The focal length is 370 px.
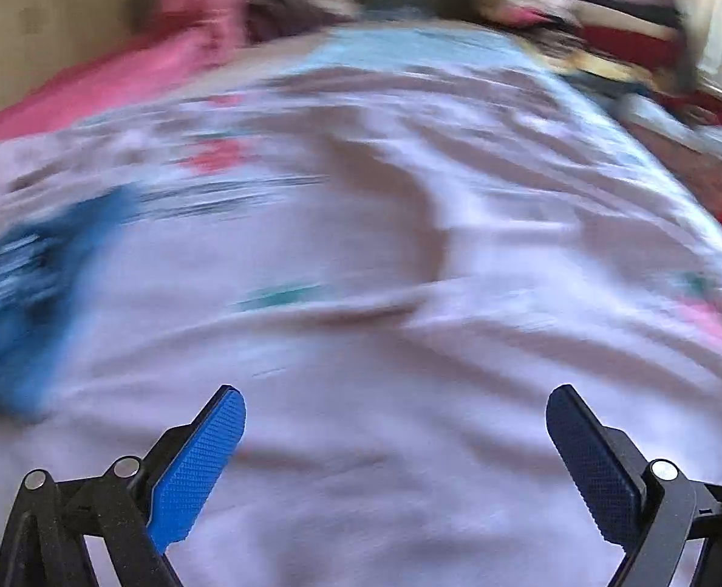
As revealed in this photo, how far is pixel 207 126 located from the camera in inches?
15.73

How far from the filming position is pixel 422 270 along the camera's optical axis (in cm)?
19.5

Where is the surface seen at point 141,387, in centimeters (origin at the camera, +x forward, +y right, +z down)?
(16.3, -11.3, 4.8)

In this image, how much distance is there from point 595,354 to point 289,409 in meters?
0.15

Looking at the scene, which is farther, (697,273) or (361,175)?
(361,175)

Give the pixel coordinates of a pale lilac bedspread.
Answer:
(393,387)

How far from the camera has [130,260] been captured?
0.794 feet

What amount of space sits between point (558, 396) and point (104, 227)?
332 millimetres

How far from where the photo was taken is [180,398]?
160mm

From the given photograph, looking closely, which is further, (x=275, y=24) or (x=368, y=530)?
(x=275, y=24)

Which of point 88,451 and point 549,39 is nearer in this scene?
point 88,451

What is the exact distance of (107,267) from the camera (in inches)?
9.42

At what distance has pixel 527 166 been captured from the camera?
0.26 metres

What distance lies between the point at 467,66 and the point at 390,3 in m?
1.44

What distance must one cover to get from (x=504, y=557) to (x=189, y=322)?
7.43 inches

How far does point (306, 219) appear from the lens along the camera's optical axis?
26.0cm

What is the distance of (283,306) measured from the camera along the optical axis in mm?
193

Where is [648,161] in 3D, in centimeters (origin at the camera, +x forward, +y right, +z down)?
(32.9, 34.1, -15.9)
